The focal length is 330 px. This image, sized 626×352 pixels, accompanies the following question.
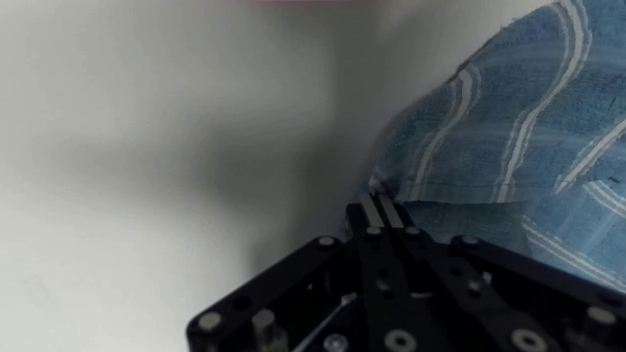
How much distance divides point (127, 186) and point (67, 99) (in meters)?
0.041

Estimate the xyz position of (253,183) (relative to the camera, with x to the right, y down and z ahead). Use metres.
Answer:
(-0.028, 0.004, 0.169)

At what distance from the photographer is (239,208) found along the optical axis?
171 millimetres

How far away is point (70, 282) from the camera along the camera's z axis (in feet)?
0.497

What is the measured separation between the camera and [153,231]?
0.158m

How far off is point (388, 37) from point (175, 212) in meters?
0.137

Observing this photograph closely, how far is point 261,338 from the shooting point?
0.276 feet

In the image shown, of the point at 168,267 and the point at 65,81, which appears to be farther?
the point at 168,267

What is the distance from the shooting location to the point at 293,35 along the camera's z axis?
154mm

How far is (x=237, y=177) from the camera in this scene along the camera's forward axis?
165 mm

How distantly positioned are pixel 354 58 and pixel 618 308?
136 millimetres

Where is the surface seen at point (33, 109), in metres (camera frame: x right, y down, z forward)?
(-0.105, -0.025, 0.128)

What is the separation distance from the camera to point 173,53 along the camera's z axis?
13.9 cm

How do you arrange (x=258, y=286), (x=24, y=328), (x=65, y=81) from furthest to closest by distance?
(x=24, y=328), (x=65, y=81), (x=258, y=286)

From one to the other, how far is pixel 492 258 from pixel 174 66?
0.140 m

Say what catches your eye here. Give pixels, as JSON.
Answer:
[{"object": "towel", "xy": [519, 112]}]

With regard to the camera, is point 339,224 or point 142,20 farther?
point 339,224

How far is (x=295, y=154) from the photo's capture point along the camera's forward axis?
17.3cm
